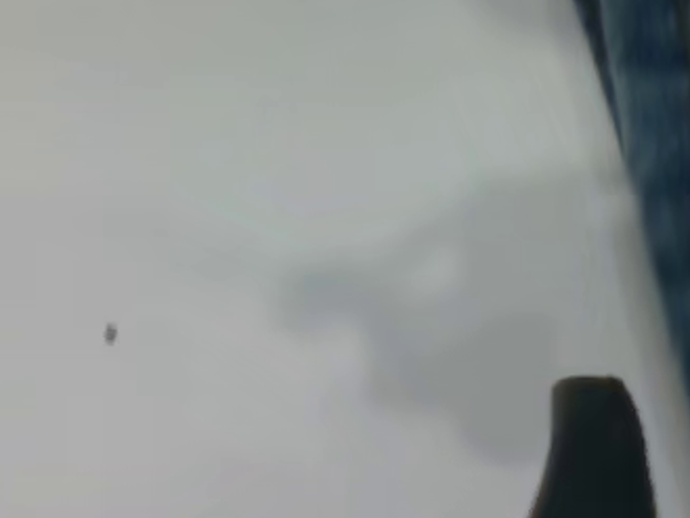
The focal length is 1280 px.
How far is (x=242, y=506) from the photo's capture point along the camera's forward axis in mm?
232

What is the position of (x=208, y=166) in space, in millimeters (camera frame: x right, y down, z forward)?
(-25, -17, 236)

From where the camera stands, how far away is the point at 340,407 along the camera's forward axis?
0.231m

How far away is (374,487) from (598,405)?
11.8 centimetres

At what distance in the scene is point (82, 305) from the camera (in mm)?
240

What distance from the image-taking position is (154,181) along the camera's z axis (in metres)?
0.238

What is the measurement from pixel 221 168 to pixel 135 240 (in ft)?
0.067

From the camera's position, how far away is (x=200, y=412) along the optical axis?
235 mm

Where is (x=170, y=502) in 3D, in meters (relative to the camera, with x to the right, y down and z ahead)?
(-0.030, 0.043, 0.235)

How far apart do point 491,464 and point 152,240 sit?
7.3 centimetres

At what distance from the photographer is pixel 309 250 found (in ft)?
0.764

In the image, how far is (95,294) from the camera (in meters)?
0.240

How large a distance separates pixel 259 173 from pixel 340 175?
0.015 metres

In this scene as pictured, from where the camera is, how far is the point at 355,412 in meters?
0.231

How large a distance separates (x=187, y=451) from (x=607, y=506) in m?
0.144

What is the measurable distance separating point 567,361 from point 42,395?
0.095 m

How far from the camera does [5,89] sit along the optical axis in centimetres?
24.3

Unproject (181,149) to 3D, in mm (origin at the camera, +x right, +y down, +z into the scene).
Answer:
(-30, -20, 237)
